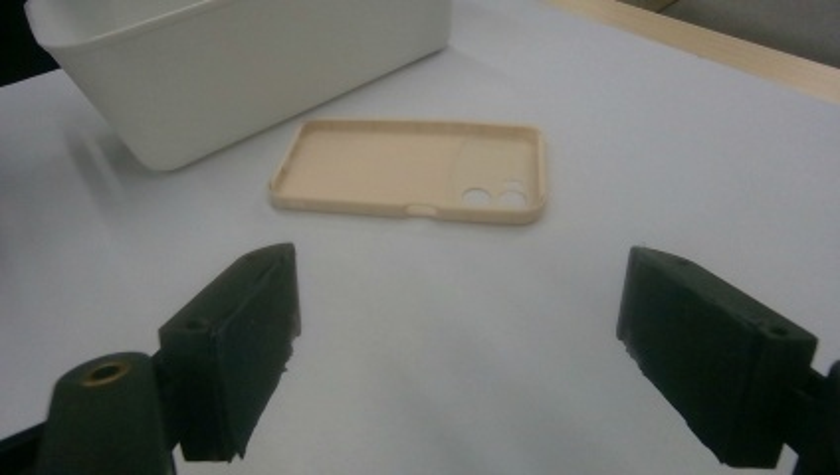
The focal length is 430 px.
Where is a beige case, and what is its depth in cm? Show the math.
Location: (444, 171)
Edges: (281, 163), (544, 176)
Span in the image = sqrt((544 - 281)**2 + (176 - 163)**2) = 263 px
Actual span ~ 16.6 cm
Distance = focal length * actual span / span in the image = 430 * 16.6 / 263 = 27.1 cm
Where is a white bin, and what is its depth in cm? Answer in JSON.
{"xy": [193, 70], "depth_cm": 25.6}
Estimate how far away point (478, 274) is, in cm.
22.2
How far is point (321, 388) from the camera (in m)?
0.190
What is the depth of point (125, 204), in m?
0.274
